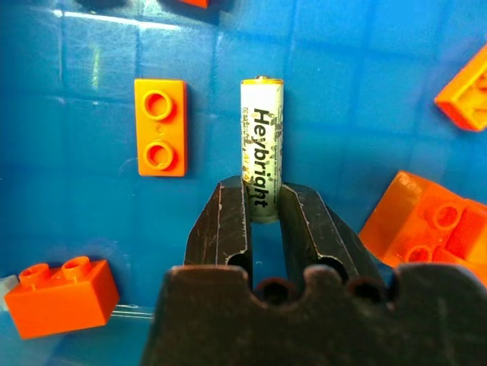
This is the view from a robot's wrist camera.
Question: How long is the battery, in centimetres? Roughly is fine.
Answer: 5

